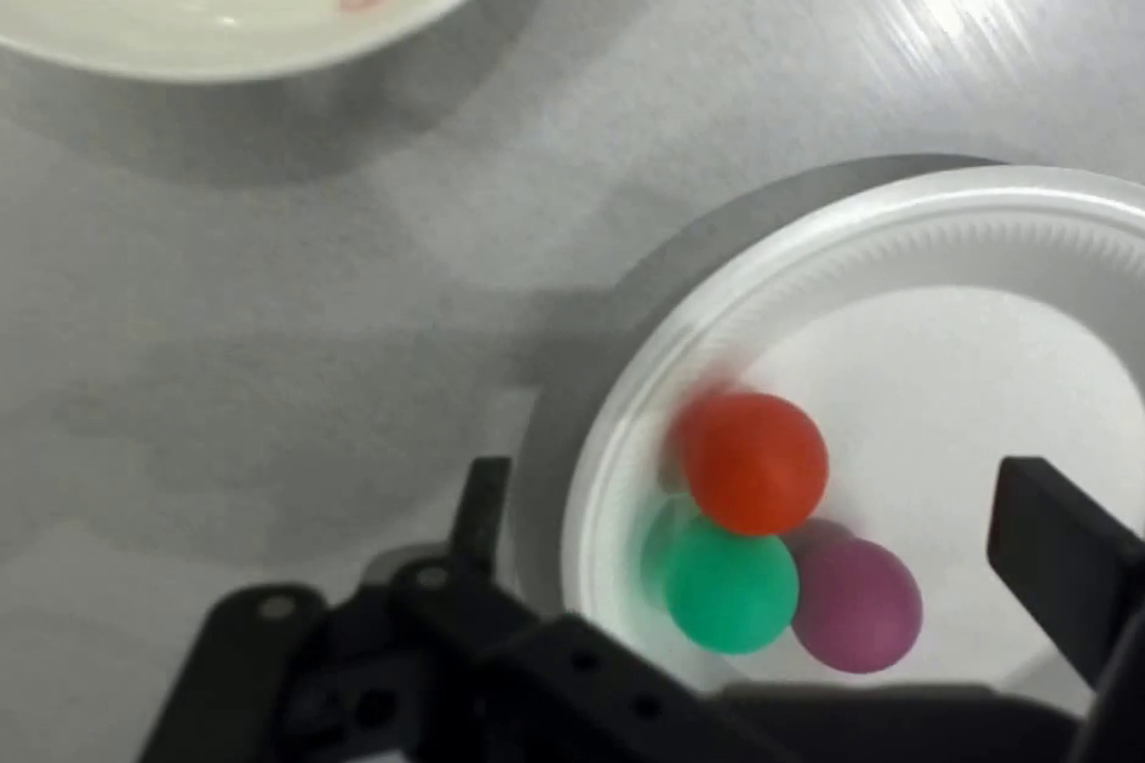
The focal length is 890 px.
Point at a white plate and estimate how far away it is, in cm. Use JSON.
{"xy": [960, 395], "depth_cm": 26.6}
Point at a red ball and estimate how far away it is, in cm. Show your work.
Pixel: (757, 464)
Edge pixels: (680, 410), (815, 506)
Span in pixels = √((815 − 680)² + (506 − 410)²) = 166 px
Real span ≈ 4.5 cm
Depth = focal length × real span / span in pixels = 890 × 4.5 / 166 = 24.1 cm
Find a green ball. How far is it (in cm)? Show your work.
Pixel: (730, 587)
Edge pixels: (664, 575), (795, 606)
Span in pixels = √((795 − 664)² + (606 − 575)²) = 135 px
Real span ≈ 3.7 cm
Depth = focal length × real span / span in pixels = 890 × 3.7 / 135 = 24.4 cm
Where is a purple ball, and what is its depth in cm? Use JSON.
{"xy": [858, 606], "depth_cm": 25.1}
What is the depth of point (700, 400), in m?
0.251
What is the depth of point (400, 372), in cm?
25.7
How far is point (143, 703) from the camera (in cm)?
29.5
